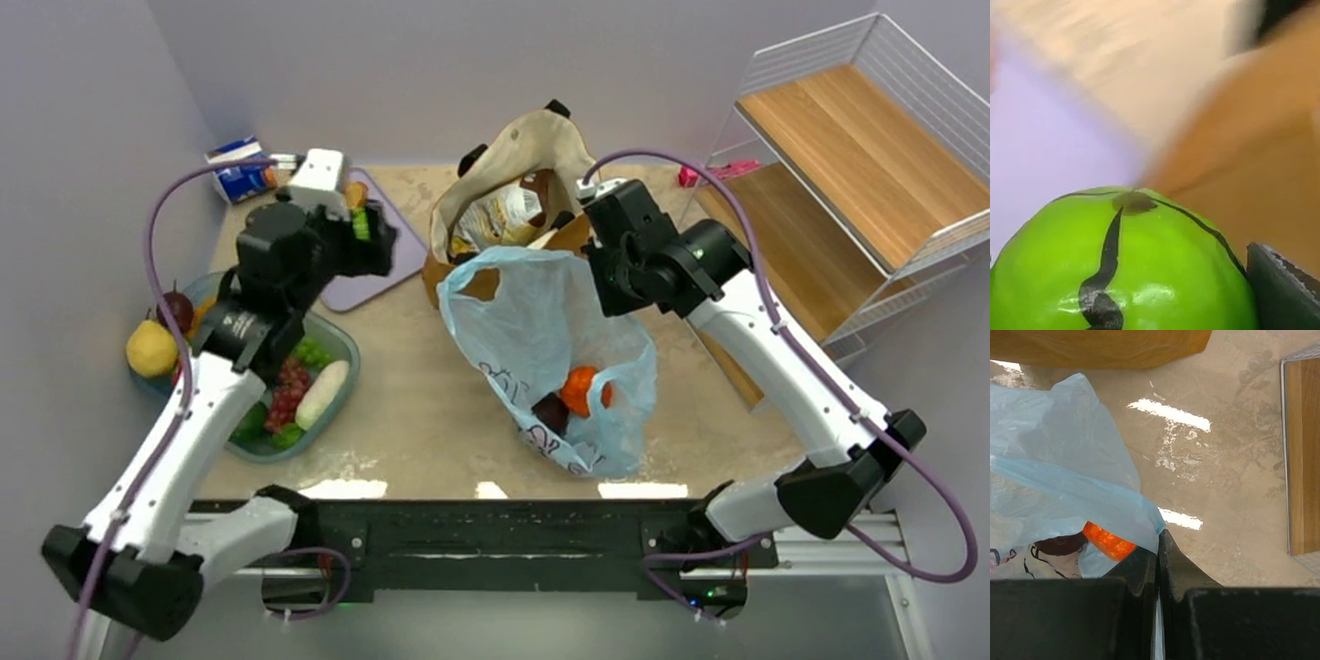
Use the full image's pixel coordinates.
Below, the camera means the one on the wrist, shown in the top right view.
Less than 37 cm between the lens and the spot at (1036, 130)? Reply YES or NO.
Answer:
NO
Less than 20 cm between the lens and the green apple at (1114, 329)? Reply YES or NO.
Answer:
YES
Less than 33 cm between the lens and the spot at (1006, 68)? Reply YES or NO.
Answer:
NO
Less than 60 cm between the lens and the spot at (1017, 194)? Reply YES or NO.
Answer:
YES
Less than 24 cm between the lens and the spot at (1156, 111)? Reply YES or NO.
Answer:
NO
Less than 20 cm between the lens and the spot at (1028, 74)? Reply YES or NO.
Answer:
NO
